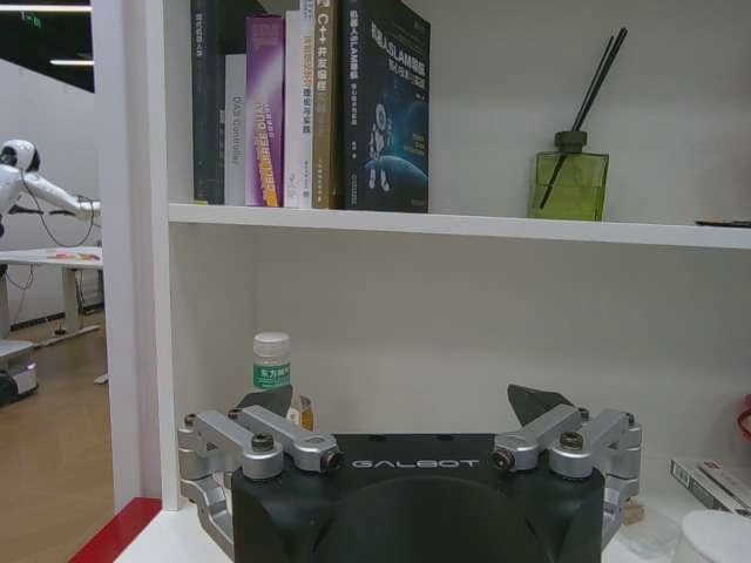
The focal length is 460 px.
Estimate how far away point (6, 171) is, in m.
2.391
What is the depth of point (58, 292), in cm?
388.2
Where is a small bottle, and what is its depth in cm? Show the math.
Pixel: (569, 192)
Endpoints: (533, 172), (606, 180)
Apparent size = √((606 − 533)² + (180 − 172)²) = 73 px
True size ≈ 9.1 cm
Distance from the camera = focal length × true size / apparent size = 460 × 9.1 / 73 = 57.3 cm
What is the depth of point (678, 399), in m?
0.647
